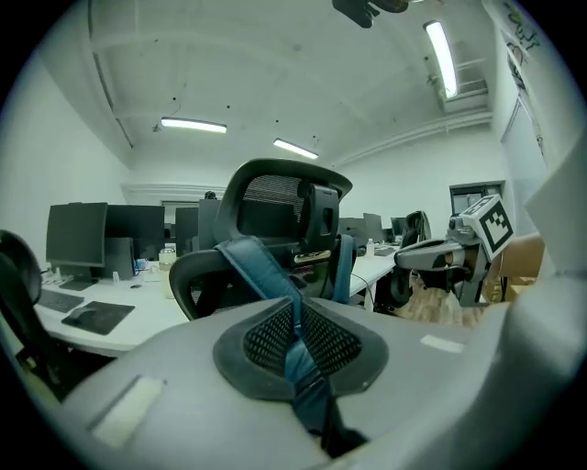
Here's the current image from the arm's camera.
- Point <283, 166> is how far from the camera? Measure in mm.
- Roughly 214 mm from the viewpoint.
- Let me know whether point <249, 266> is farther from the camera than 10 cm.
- yes
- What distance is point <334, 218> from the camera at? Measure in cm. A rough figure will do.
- About 25 cm.
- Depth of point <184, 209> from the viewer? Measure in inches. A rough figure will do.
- It's roughly 32 in from the lens.
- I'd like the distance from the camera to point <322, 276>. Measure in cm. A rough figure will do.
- It's roughly 33 cm from the lens.
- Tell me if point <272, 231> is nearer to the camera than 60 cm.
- yes
